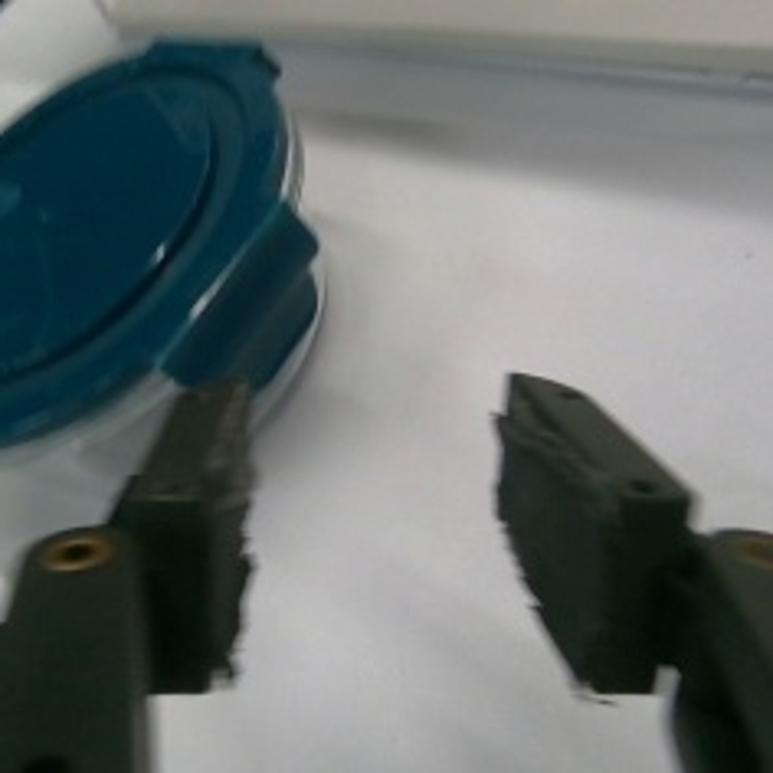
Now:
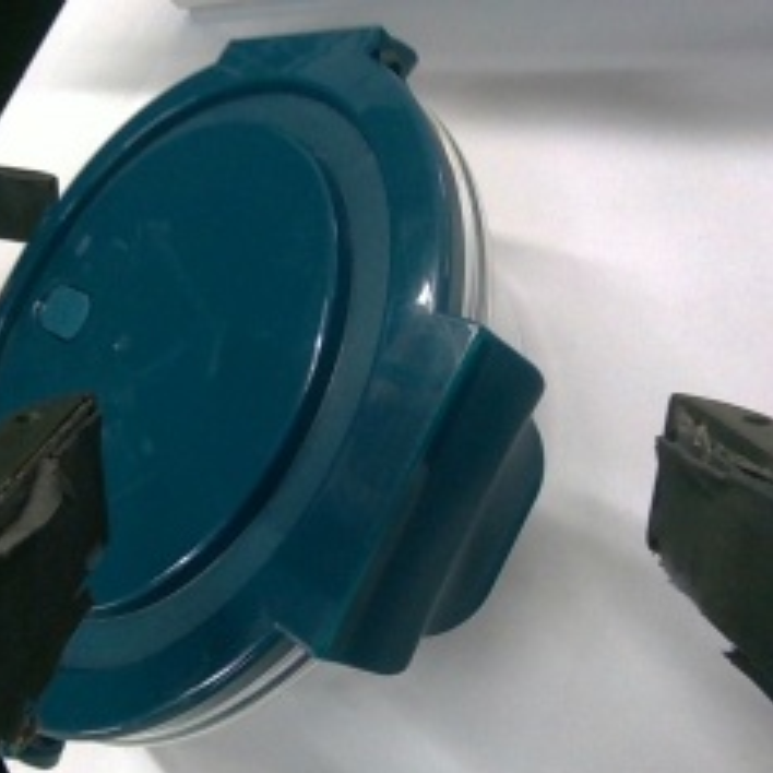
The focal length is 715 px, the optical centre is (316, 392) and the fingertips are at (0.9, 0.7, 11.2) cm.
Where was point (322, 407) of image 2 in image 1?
[187, 241]
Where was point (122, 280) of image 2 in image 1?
[50, 176]
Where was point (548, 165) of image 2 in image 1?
[364, 173]
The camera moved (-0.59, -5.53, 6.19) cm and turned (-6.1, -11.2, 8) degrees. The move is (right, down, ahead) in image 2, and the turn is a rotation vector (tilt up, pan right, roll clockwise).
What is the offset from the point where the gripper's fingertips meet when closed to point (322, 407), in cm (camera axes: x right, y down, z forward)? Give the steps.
Same point in image 1: (187, 241)
Lens distortion: small
Corrected for the turn = (187, 241) rotated by (6.1, 11.2, -8) degrees = (301, 173)
Shift in y = 173 - 407 = -234 px
Pixels from centre = 173 - 392 = -219 px
Depth = (focal length · move down - pixels from centre · move ahead) / shift = (715 · (-5.53) - (-219) · 6.19) / (-234) = (-3953.95 - (-1355.61)) / (-234) = -2598.34 / (-234) = 11.1 cm
Right of the camera = (x - centre x) · depth / focal length = (322 - 316) · 11.1 / 715 = 0.1 cm
Down from the camera = (y - centre y) · depth / focal length = (407 - 392) · 11.1 / 715 = 0.2 cm
From the fingertips = (right, down, depth) - fingertips = (0.1, 0.2, 11.1) - (0.9, 0.7, 11.2) = (-0.8, -0.5, -0.1) cm
Would closing now pinch that exact spot? yes
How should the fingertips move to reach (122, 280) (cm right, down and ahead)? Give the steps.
Same point in image 1: (50, 176)
Lens distortion: small
Corrected for the turn = (50, 176) rotated by (6.1, 11.2, -8) degrees = (162, 134)
Shift in y = 134 - 280 = -146 px
Pixels from centre = 134 - 392 = -258 px
Depth = (focal length · move down - pixels from centre · move ahead) / shift = (715 · (-5.53) - (-258) · 6.19) / (-146) = (-3953.95 - (-1597.02)) / (-146) = -2356.93 / (-146) = 16.1 cm
Right of the camera = (x - centre x) · depth / focal length = (122 - 316) · 16.1 / 715 = -4.4 cm
Down from the camera = (y - centre y) · depth / focal length = (280 - 392) · 16.1 / 715 = -2.5 cm
From the fingertips = (right, down, depth) - fingertips = (-4.4, -2.5, 16.1) - (0.9, 0.7, 11.2) = (-5.3, -3.2, 4.9) cm
Would closing now pinch that exact spot? no
